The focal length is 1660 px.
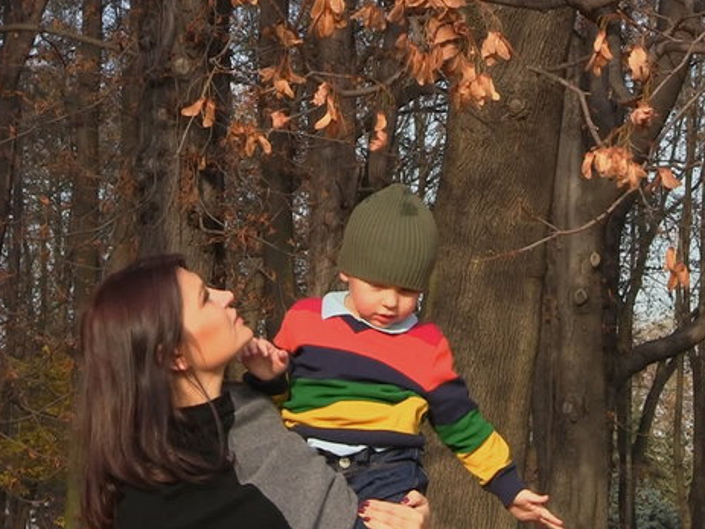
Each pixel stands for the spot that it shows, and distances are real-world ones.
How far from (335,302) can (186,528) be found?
98 cm

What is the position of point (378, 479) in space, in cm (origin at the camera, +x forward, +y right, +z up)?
(389, 6, -50)

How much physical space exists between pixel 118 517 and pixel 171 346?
0.36m

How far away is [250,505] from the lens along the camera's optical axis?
11.1 ft

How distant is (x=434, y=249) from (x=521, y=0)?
3.70m

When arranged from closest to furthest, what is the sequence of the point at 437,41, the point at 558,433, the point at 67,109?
the point at 437,41
the point at 558,433
the point at 67,109

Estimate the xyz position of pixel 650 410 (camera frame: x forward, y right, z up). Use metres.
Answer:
(28.48, 5.14, -2.52)

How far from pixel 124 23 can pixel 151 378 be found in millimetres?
12731

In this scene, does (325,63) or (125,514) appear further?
(325,63)

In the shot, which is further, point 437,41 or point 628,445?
point 628,445

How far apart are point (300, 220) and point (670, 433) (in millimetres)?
24512

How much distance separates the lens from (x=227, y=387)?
378 cm

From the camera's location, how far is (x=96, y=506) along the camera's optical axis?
11.2 ft

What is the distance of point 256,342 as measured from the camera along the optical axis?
381 cm

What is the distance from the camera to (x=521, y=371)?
8483mm

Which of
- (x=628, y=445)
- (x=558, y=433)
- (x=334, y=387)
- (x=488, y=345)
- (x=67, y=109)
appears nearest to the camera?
(x=334, y=387)

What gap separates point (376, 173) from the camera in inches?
562

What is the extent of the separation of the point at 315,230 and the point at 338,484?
1050 centimetres

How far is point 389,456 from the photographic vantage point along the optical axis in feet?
12.9

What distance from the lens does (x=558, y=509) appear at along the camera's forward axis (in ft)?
41.9

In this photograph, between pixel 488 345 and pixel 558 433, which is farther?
pixel 558 433

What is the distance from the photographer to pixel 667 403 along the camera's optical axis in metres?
46.2

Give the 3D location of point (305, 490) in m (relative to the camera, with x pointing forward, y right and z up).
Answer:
(3.54, -0.10, -0.48)
